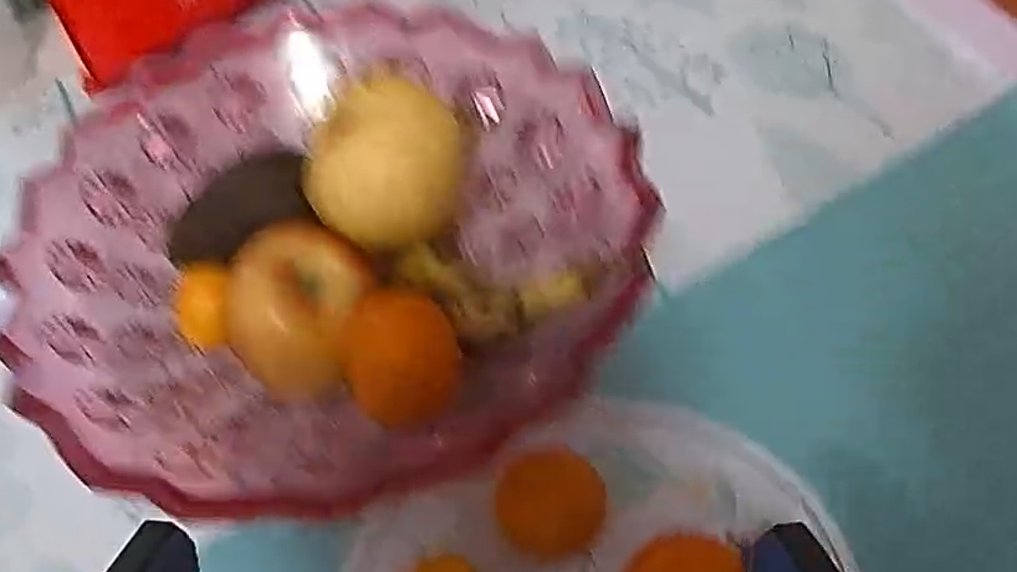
1. Is the small orange at x=547, y=491's width under 16 mm?
no
2. What depth would a depth sensor at the camera report for the small orange at x=547, y=491? Roughly is fine.
around 257 mm
3. What's the distance from my viewpoint to the apple at x=299, y=277? Roughly is fine.
around 283 mm
